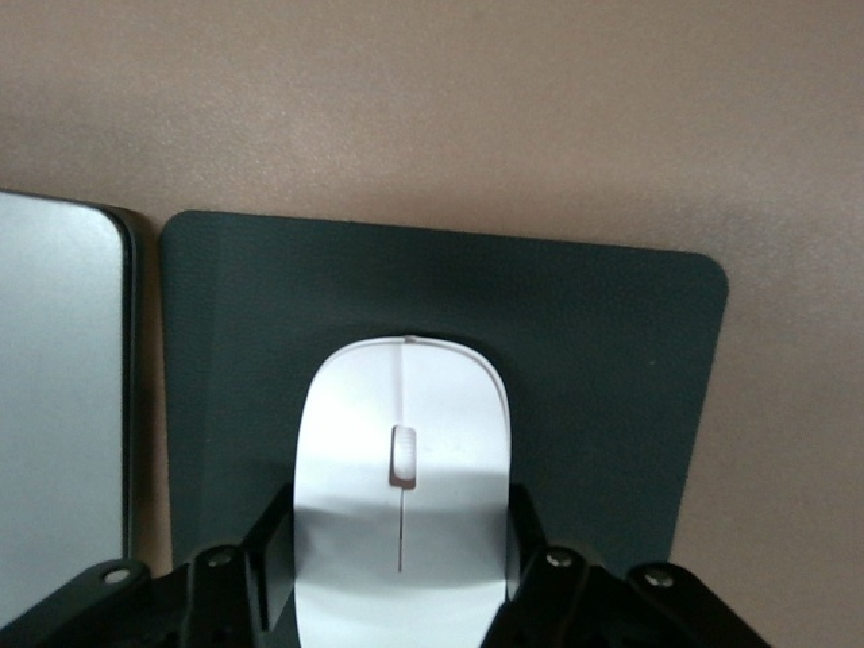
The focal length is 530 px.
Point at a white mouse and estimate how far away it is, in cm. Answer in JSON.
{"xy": [402, 469], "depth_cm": 13.2}
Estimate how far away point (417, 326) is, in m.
0.150
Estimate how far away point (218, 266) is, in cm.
14.6
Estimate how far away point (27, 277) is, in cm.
13.6
